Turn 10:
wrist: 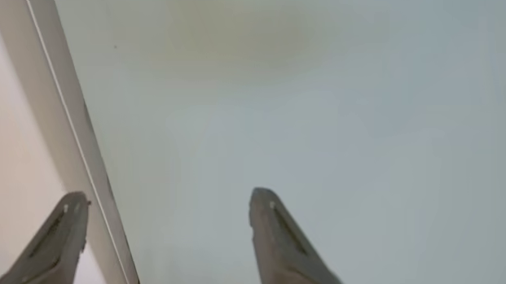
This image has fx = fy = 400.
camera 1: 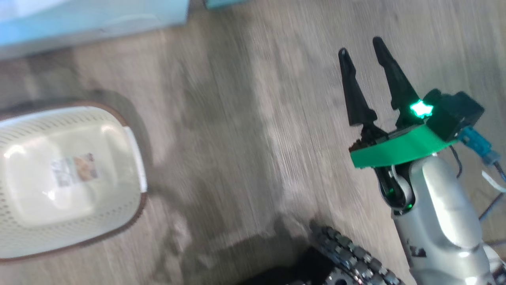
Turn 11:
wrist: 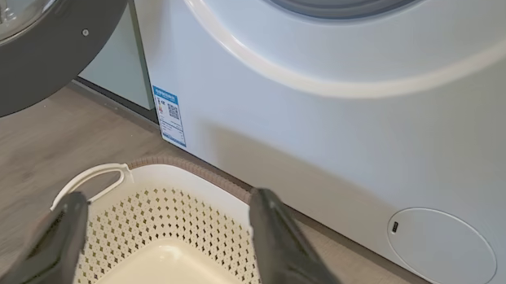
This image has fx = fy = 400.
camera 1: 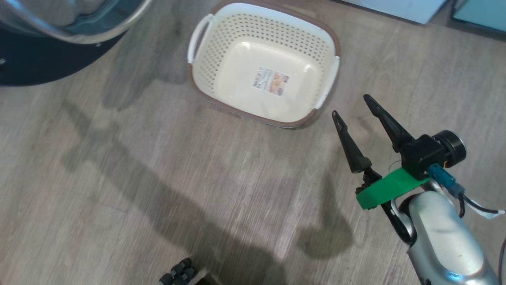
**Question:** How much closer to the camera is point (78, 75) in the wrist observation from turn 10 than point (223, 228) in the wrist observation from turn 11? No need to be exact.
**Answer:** 264 mm.

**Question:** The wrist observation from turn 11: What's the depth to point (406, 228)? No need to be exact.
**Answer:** 505 mm.

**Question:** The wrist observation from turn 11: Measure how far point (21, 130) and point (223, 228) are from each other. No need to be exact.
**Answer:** 635 mm.

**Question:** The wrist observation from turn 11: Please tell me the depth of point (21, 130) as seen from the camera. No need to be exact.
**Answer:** 860 mm.

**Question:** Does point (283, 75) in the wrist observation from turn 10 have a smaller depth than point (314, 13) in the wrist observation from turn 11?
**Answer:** Yes.

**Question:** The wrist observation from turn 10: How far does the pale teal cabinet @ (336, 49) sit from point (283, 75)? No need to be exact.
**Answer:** 35 mm.

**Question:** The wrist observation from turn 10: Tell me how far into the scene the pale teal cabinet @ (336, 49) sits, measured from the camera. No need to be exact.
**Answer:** 264 mm.

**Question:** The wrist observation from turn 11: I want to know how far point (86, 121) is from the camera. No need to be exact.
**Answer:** 879 mm.

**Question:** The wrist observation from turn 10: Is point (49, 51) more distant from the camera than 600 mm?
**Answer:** No.

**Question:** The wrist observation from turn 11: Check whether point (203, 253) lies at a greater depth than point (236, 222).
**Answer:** Yes.

